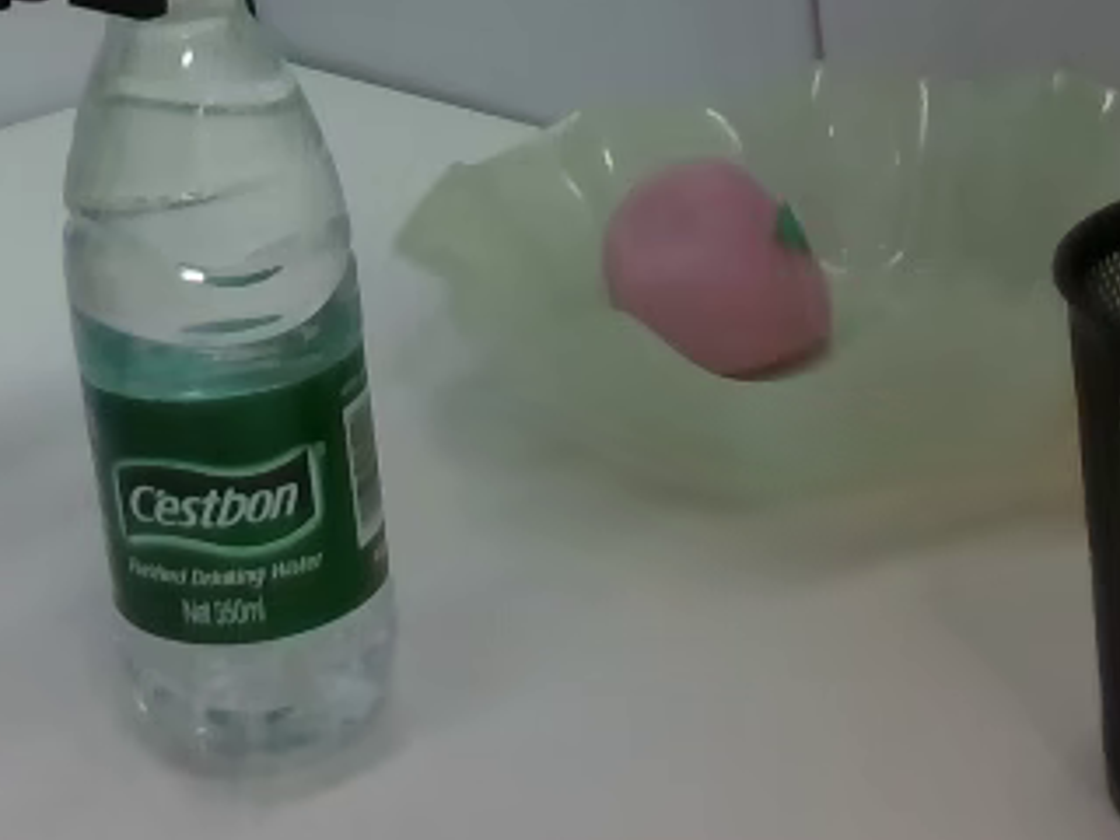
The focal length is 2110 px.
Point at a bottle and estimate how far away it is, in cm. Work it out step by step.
Position in the image: (229, 390)
Opposite edges: (76, 336), (357, 296)
Size in pixels = sqrt((357 - 76)^2 + (336 - 296)^2) = 284 px
Physical size: about 5.8 cm
Distance = focal length * physical size / size in pixels = 2110 * 5.8 / 284 = 43.1 cm
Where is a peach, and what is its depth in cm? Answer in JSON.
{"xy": [719, 260], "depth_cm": 57.9}
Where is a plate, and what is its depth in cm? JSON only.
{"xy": [946, 428], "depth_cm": 53.0}
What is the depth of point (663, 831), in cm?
41.1
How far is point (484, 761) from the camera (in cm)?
44.3
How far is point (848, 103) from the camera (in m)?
0.660
